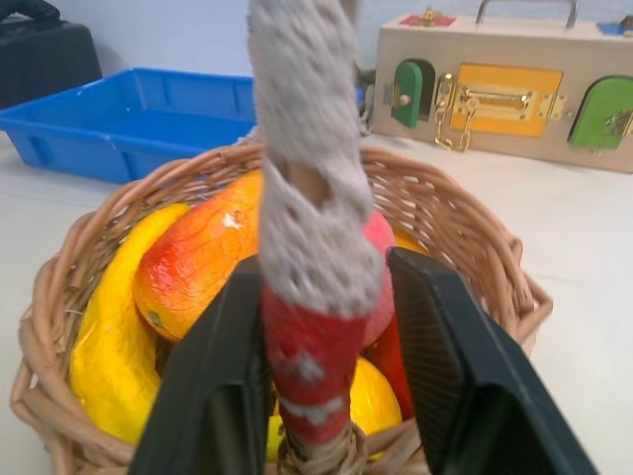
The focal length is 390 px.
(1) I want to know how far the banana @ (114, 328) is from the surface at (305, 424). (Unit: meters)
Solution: About 0.121 meters.
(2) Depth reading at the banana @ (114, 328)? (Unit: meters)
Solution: About 0.159 meters.
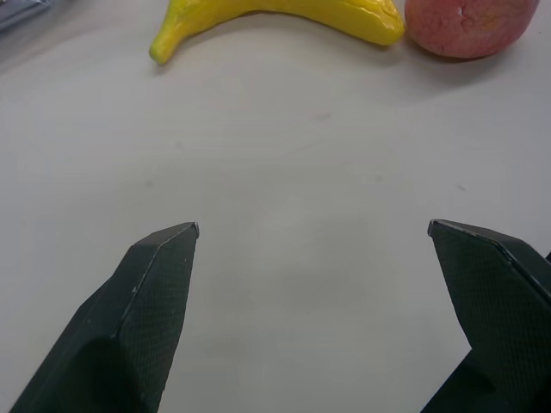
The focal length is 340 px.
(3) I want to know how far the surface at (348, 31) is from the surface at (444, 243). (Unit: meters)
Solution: About 0.171 meters.
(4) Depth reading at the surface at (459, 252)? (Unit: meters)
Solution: About 0.085 meters.
